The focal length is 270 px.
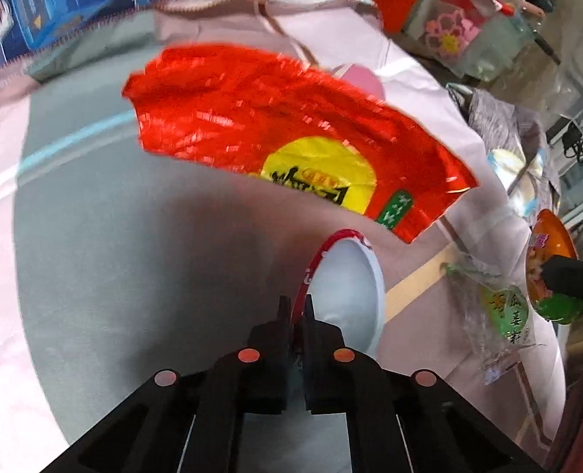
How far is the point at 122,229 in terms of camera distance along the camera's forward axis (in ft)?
0.420

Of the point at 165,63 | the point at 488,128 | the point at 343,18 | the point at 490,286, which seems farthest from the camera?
the point at 488,128

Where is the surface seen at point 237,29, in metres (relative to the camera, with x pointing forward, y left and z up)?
(0.231, 0.062, 0.237)

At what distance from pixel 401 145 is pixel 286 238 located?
8.2 centimetres

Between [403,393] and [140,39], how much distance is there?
0.345 meters

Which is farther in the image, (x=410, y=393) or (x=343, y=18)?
(x=343, y=18)

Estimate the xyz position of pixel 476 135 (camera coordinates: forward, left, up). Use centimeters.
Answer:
(22.3, -20.2, 11.1)

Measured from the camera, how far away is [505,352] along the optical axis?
11.9 cm

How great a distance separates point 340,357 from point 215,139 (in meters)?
0.137

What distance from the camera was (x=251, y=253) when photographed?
0.472 ft

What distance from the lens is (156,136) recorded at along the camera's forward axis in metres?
0.139

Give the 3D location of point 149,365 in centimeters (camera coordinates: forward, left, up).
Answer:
(10.3, 6.8, -6.2)

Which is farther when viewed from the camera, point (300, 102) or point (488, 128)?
point (488, 128)

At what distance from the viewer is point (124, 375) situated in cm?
9.7

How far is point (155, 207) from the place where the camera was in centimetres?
14.0

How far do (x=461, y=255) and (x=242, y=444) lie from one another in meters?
0.204

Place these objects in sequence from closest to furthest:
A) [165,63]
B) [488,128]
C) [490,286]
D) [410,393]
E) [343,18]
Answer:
[410,393], [165,63], [490,286], [343,18], [488,128]

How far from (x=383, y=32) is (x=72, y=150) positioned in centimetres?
55.3

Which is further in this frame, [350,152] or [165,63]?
[350,152]

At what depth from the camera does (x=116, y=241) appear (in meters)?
0.124

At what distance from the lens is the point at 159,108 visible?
0.413 ft

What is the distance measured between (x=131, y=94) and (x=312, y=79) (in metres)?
0.095

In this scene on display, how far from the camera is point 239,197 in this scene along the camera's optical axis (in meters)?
0.158
